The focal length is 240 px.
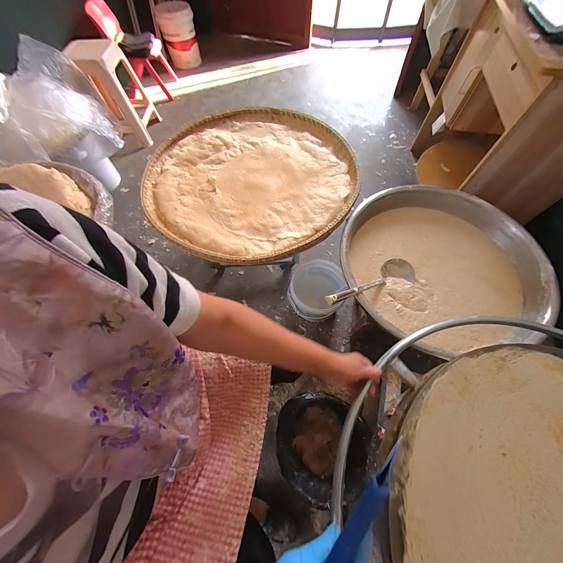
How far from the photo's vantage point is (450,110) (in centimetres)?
109.4

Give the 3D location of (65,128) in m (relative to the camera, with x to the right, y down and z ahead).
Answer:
(-1.003, -0.711, 1.102)

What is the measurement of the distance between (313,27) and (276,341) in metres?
2.59

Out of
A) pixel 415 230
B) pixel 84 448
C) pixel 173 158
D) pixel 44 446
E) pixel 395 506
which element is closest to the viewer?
pixel 44 446

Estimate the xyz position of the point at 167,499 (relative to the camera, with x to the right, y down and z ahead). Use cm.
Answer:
(-19.9, 37.8, 41.1)

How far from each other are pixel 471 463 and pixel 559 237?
121.3 centimetres

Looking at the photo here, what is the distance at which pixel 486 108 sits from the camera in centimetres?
100.8

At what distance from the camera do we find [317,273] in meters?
1.07

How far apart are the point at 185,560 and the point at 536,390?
2.168 ft

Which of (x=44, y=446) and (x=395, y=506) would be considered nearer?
(x=44, y=446)

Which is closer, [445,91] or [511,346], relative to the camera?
[511,346]

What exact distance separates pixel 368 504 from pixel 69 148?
65.74 inches

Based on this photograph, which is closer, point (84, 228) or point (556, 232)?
point (84, 228)

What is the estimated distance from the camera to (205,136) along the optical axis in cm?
106.5

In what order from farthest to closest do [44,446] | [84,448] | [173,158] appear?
[173,158]
[84,448]
[44,446]

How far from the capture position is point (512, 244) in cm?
71.9

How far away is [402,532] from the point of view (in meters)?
0.33

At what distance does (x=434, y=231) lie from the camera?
82.7 centimetres

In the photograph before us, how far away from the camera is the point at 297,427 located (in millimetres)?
770

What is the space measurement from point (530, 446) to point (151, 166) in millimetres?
1351

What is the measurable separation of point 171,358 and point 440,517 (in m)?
0.44

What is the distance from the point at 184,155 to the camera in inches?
40.41

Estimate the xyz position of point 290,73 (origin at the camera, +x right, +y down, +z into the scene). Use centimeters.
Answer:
(8.4, -187.8, 213.4)
